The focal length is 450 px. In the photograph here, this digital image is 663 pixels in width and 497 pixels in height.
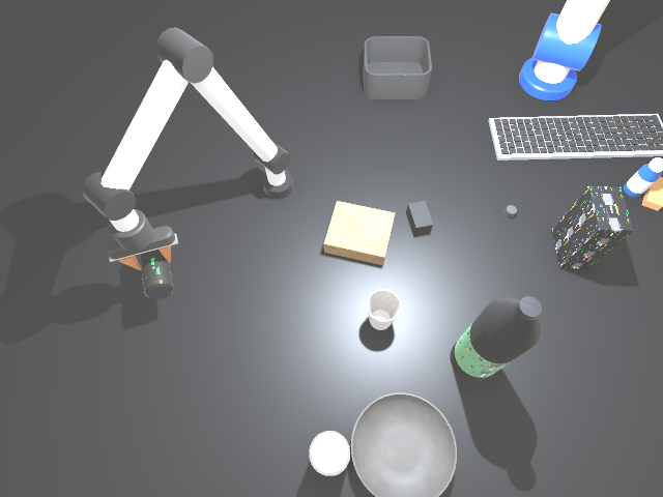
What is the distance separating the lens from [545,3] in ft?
4.535

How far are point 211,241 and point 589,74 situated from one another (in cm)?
111.9

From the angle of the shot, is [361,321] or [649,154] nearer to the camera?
[361,321]

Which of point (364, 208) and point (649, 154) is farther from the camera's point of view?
point (649, 154)

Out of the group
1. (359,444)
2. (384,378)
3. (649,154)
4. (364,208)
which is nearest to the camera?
(359,444)

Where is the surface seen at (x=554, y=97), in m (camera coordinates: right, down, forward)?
(0.593, -0.400, 1.187)

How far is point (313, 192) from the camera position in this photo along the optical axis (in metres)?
1.083

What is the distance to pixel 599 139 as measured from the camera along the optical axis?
3.667 feet

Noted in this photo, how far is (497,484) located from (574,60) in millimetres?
973

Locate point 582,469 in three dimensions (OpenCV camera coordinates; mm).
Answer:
(450, 396, 800)

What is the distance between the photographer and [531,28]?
4.370ft

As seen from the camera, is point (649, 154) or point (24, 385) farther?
point (649, 154)

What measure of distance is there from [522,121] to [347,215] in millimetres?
540

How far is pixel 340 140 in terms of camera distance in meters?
1.155

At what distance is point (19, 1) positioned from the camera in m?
1.445

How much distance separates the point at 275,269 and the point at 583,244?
24.94 inches

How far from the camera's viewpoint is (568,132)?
112.9 centimetres

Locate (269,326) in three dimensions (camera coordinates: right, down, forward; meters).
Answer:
(-0.129, 0.163, 0.933)

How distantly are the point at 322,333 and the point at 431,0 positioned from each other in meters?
1.118

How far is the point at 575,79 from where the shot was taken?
1.186m

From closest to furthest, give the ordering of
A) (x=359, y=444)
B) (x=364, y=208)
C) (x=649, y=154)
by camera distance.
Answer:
(x=359, y=444) < (x=364, y=208) < (x=649, y=154)

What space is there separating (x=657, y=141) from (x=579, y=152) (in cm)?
19.9

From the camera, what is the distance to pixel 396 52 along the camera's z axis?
1247 mm
